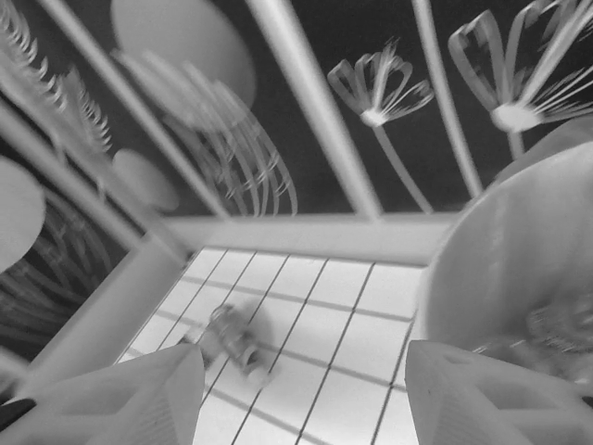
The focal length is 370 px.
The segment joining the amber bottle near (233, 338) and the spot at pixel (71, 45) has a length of 21.6 in.
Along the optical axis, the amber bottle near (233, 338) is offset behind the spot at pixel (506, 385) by 21.3 in.
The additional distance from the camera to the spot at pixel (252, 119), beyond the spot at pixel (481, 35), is 8.1 in.
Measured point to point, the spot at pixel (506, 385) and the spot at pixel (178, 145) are 26.7 in apart.
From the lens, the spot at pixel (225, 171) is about 26.2 in away.
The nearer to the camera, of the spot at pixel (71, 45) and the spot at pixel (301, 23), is the spot at pixel (301, 23).
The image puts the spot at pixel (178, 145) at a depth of 26.4 in.
